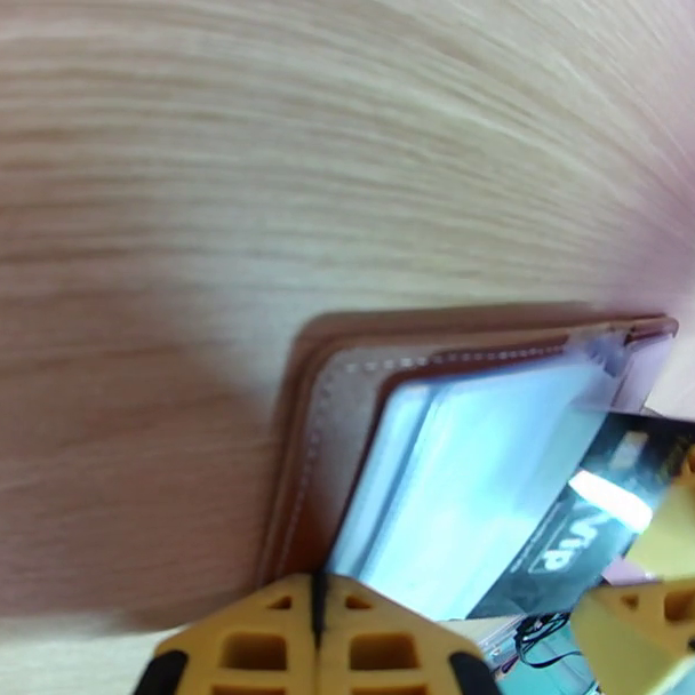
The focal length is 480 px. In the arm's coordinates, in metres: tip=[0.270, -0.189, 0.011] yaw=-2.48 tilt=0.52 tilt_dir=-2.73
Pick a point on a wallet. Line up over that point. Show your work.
Wallet: pixel (376, 353)
Going straight down, the gripper lands at: (306, 571)
Error right in the image: about 0.009 m
Error up in the image: about 0.054 m
Image right, in the arm's axes = (cos(yaw), sin(yaw)) = (cos(-2.48), sin(-2.48)) = (-0.789, -0.614)
Image up, in the arm's axes = (-sin(yaw), cos(yaw)) = (0.614, -0.789)
Move = error right * image right + error up * image up = 0.009 * (-0.789, -0.614) + 0.054 * (0.614, -0.789) = (0.026, -0.048) m
New position = tip + move = (0.270, -0.189) + (0.026, -0.048) = (0.296, -0.237) m
Length of the move = sqrt(0.026^2 + (-0.048)^2) = 0.055 m
Lined up already (within 0.02 m)? 0.055 >= 0.02, so no
